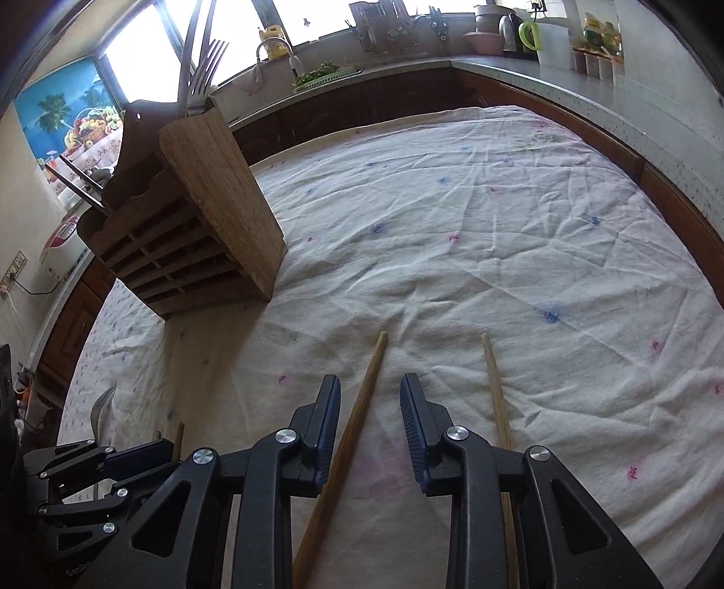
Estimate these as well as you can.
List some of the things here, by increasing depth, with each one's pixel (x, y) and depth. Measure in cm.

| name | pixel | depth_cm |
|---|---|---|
| wooden chopstick | [320, 519] | 9.8 |
| wooden chopstick | [503, 432] | 9.9 |
| wooden utensil holder | [191, 225] | 13.7 |

